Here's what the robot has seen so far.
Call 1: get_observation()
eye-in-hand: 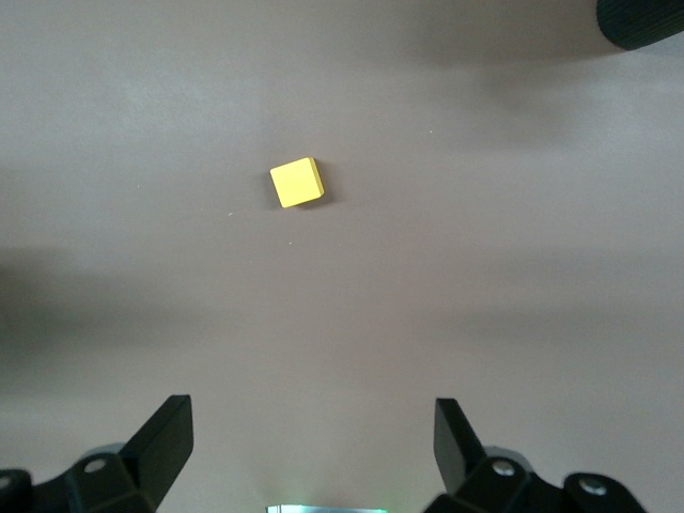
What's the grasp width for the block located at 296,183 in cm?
5.6 centimetres
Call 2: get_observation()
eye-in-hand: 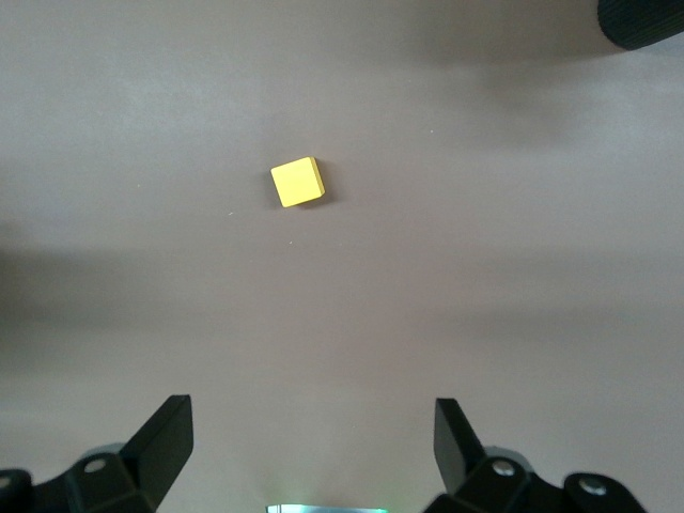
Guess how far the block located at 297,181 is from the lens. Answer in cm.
About 49.7 centimetres.
